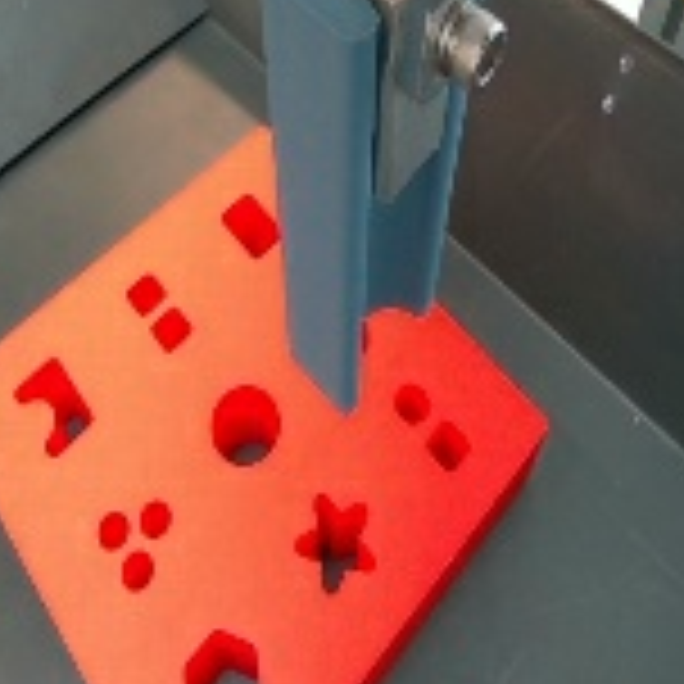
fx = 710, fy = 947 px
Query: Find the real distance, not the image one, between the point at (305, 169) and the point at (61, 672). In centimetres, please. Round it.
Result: 30cm.
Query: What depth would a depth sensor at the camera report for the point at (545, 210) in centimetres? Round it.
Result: 43cm.
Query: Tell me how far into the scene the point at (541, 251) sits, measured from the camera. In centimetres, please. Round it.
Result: 44cm.
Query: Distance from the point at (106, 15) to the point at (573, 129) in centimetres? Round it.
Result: 35cm.
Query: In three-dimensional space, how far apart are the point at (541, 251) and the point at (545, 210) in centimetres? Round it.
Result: 2cm.
